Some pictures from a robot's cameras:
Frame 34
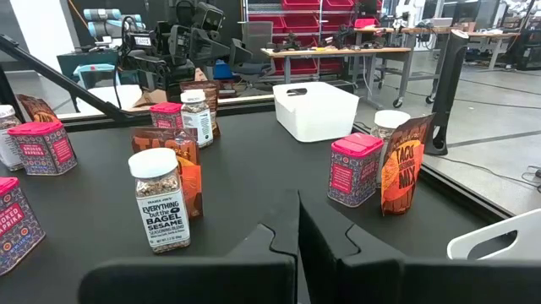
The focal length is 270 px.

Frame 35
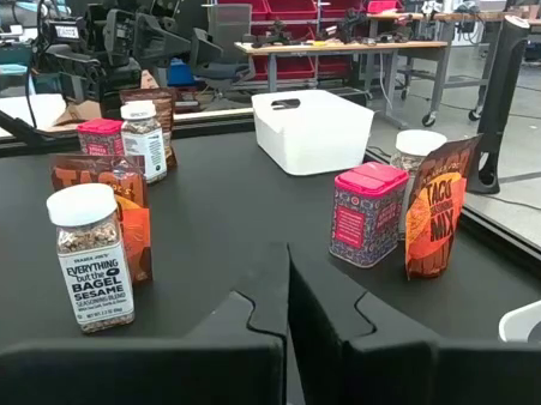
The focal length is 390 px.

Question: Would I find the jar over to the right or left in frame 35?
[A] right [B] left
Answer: [B]

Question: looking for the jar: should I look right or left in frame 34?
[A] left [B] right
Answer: [A]

